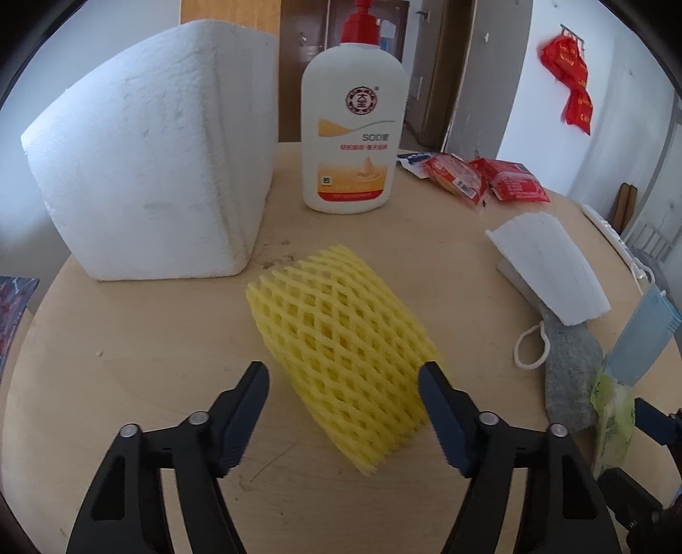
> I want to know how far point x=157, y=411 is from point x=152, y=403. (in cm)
Roughly 0.6 cm.
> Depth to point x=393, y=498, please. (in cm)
Roughly 9.3 cm.
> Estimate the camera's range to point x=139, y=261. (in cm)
Roughly 14.5 cm.
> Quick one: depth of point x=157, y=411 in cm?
Roughly 10.7 cm.
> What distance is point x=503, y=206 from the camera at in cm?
Roughly 26.3 cm.
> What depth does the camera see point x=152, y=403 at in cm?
Roughly 11.0 cm.
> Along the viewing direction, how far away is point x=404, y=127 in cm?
Roughly 291.9 cm.
